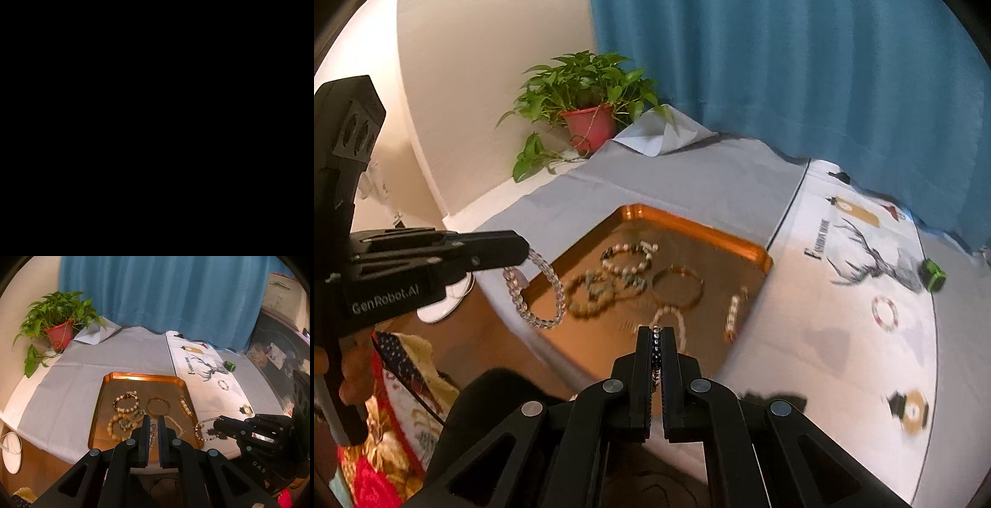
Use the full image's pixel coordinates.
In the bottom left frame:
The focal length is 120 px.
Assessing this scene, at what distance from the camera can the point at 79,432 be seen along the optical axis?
0.218m

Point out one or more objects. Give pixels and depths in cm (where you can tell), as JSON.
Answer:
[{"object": "gold bangle", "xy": [158, 406]}, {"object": "dark glass-fronted cabinet", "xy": [277, 356]}, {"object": "clear-bead bracelet", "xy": [153, 428]}, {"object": "printed runner", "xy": [209, 395], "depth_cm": 35.9}, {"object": "copper tray", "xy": [143, 376], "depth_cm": 36.3}, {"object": "pink-and-white bracelet", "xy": [223, 385]}]

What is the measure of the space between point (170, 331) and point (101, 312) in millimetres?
425

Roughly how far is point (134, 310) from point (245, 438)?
0.702m

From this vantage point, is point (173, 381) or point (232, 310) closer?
point (173, 381)

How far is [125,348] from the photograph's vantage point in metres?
0.486

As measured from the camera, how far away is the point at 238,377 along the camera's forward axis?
18.95 inches

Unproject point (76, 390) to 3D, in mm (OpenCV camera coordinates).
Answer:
(-227, 8, 295)

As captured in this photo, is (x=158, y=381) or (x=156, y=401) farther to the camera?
(x=158, y=381)

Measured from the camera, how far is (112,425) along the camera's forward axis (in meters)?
0.244

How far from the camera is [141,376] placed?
363 millimetres

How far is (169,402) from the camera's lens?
1.048ft

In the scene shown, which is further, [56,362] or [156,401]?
[56,362]

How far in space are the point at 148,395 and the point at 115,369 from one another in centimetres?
14.7

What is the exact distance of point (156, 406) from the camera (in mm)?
302

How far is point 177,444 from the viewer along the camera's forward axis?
0.075 m

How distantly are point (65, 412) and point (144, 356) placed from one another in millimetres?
346

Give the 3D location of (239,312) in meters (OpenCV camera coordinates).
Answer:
(0.498, -0.442, 0.454)
